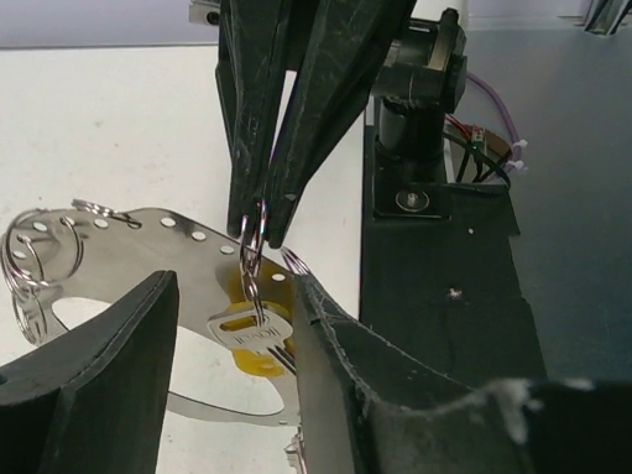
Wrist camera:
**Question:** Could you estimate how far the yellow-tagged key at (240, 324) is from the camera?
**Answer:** 16.4 centimeters

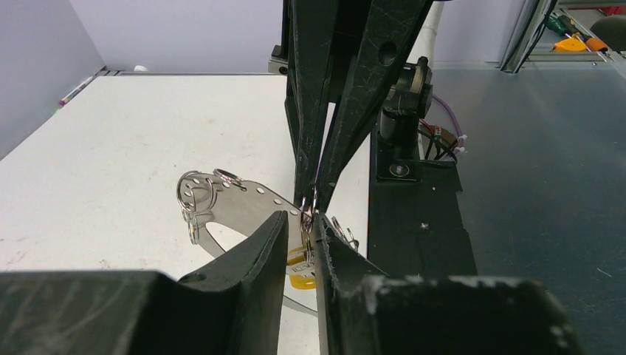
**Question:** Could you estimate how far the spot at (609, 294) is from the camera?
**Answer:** 35.9 centimeters

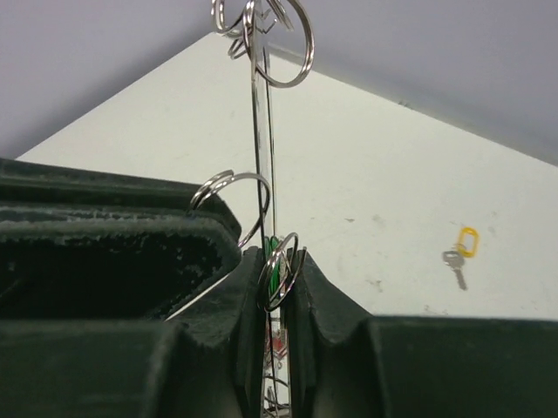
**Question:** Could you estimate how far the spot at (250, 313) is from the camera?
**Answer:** 9.0 centimeters

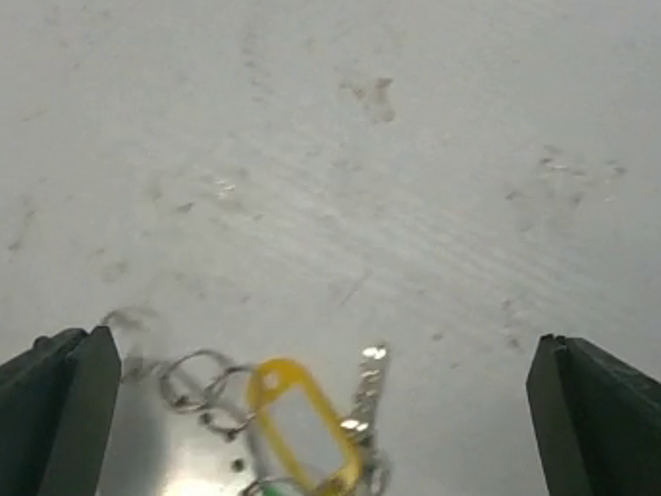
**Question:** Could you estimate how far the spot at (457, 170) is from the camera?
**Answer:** 27.6 centimeters

